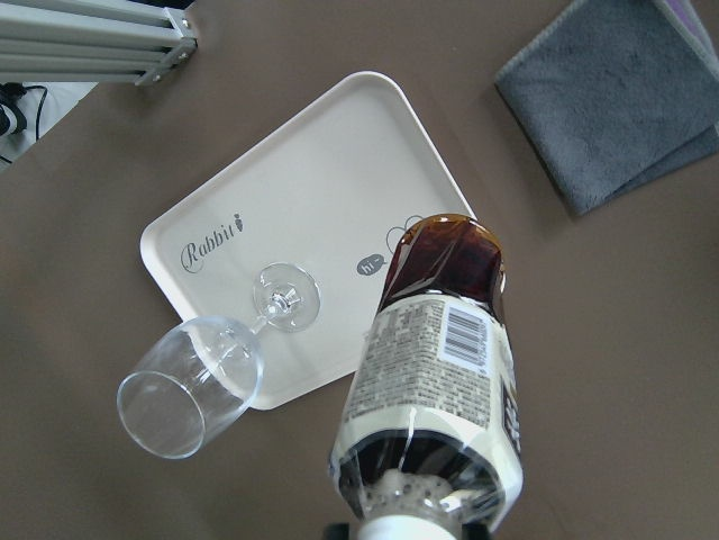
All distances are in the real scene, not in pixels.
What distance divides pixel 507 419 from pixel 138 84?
1.462ft

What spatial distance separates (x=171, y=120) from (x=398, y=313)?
0.369m

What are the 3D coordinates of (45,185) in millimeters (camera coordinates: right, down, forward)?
(-331, -87, 545)

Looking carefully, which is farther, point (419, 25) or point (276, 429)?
point (276, 429)

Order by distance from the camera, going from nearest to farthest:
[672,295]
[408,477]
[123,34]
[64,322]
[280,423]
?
[408,477] → [123,34] → [672,295] → [280,423] → [64,322]

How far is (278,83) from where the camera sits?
0.440 metres

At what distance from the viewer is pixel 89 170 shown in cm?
52.4

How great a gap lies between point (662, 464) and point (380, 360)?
40.8 cm

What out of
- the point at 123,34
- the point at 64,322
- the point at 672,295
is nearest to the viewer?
the point at 123,34

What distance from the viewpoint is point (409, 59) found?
0.405 meters

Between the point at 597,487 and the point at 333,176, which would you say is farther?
the point at 597,487

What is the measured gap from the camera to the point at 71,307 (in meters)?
0.594

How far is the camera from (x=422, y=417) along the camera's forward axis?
0.143 meters

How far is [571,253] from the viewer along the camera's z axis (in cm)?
42.1

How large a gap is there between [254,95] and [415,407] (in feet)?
1.220

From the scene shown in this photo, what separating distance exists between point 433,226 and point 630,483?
36.1 cm

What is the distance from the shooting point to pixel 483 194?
0.424 m

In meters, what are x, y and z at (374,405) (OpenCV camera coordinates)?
(0.004, 0.041, 0.156)

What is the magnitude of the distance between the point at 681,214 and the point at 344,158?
0.874 ft

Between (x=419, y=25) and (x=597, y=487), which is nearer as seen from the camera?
(x=419, y=25)

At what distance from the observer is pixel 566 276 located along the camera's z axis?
0.428 m

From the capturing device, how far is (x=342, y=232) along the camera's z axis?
46.9cm

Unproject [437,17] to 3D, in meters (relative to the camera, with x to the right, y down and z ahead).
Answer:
(0.057, -0.188, 0.389)
